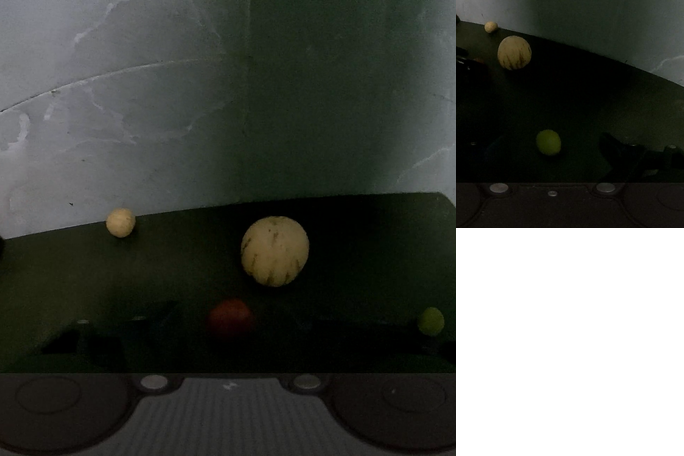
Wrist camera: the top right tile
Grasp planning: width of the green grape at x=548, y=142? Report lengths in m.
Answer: 0.025m
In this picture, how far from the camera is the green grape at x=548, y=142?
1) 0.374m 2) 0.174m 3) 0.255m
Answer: 2
